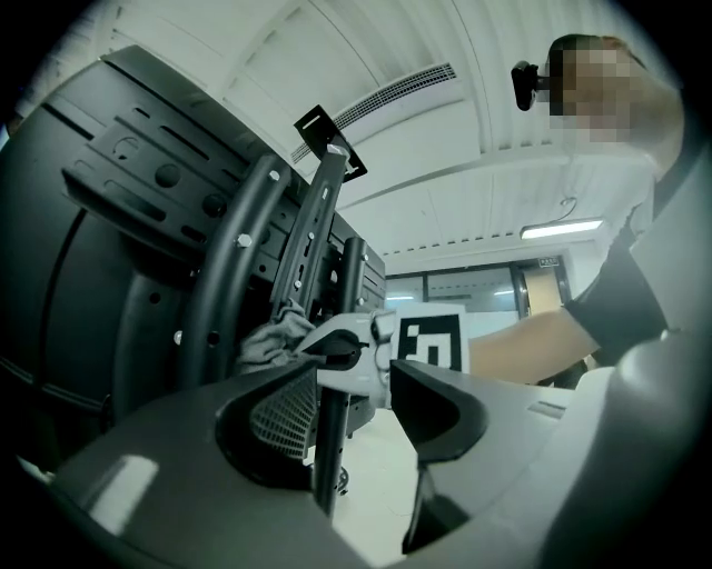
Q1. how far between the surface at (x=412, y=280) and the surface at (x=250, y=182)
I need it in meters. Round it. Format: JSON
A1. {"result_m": 3.55}

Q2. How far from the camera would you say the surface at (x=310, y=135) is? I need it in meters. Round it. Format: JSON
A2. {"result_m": 0.40}

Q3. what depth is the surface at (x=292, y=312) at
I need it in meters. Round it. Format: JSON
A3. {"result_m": 0.23}

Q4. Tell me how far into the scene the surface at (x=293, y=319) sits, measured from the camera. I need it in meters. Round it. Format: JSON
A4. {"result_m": 0.22}

